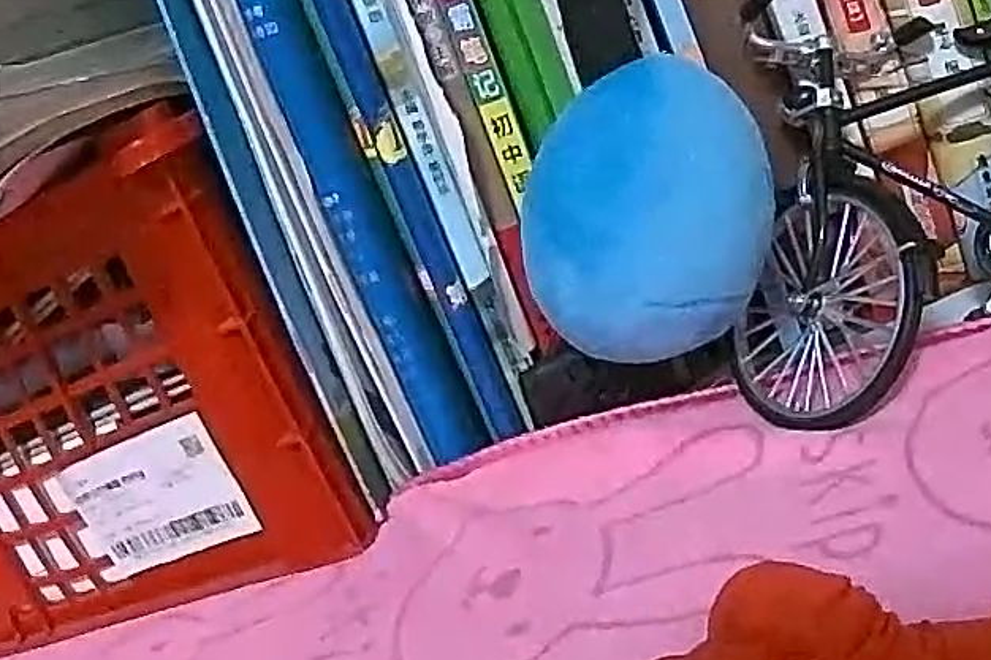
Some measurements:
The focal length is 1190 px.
the blue plush egg seen at (646, 211) grip opening - 0.06 meters.
camera-to-blue plush egg seen at (646, 211) distance - 0.28 meters.
